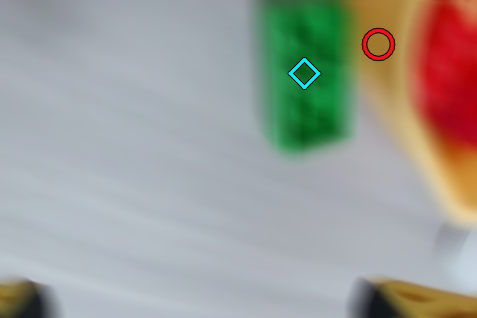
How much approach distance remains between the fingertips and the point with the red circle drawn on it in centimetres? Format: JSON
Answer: {"answer_cm": 7.7}
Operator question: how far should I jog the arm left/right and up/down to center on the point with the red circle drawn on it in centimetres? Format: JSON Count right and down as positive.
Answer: {"right_cm": 6.5, "down_cm": -4.1}
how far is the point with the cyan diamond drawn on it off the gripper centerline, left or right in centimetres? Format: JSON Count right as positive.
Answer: {"right_cm": 4.4}
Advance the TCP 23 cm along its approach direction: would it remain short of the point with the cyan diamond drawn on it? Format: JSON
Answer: {"answer": false}
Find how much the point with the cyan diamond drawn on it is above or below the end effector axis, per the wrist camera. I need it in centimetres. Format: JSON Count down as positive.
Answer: {"down_cm": -2.1}
